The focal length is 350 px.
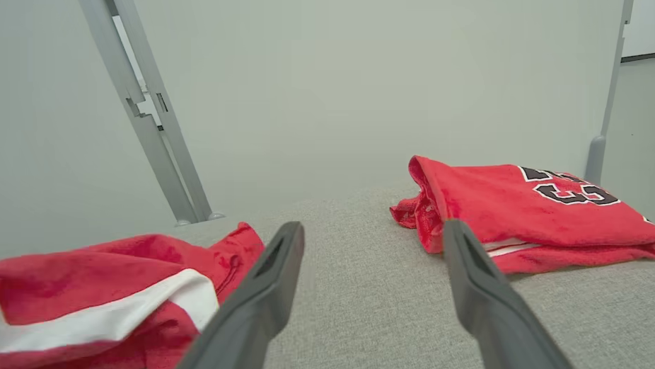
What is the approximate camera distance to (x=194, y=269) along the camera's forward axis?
0.980ft

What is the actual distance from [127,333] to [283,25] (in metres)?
0.581

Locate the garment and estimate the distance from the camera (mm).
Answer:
(70, 303), 242 mm

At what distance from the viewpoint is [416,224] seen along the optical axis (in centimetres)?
35.9

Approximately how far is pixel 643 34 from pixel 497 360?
3580 mm

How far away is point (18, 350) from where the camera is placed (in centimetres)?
20.1

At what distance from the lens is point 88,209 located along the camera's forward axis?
2.492ft

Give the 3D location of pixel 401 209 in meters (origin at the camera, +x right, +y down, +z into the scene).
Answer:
(0.078, 0.027, 0.363)

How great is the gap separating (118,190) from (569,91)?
1005mm

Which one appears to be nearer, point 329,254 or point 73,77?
point 329,254

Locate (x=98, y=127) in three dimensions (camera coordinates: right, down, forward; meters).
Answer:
(-0.432, -0.106, 0.701)

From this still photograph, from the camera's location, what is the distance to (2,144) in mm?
695

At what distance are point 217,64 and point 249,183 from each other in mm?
242

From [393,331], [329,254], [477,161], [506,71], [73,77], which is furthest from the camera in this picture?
[477,161]

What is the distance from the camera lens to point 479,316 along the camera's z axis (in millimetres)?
77

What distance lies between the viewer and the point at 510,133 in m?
0.784

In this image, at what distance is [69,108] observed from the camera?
0.682m

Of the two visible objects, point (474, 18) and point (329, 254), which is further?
point (474, 18)
